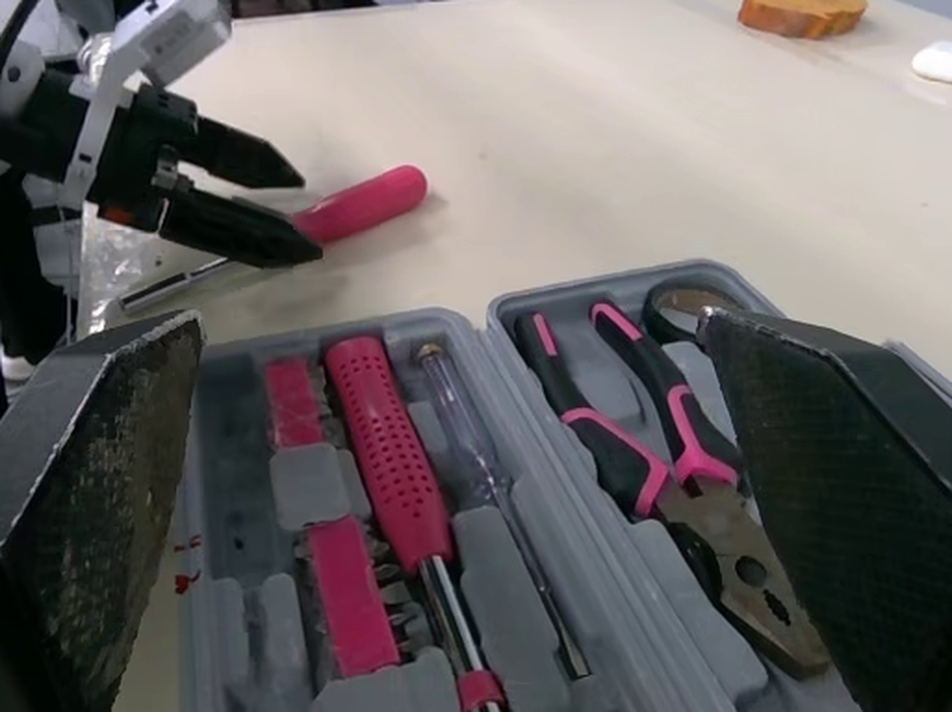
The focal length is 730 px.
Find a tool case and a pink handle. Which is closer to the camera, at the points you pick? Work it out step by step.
Tool case: pixel (672, 670), depth ≈ 18.7 cm
Pink handle: pixel (396, 470), depth ≈ 23.9 cm
Depths: 18.7 < 23.9
Closer to the camera: tool case
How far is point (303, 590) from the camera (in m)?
0.213
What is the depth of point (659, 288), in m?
0.304
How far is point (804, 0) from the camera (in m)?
0.638
